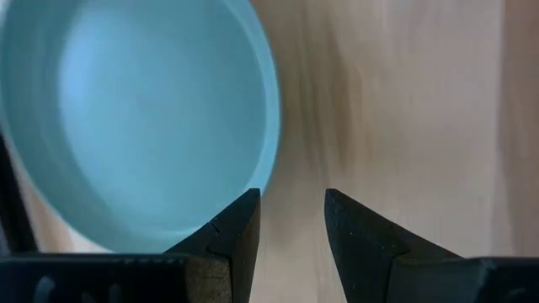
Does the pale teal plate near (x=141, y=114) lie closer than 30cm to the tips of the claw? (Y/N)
Y
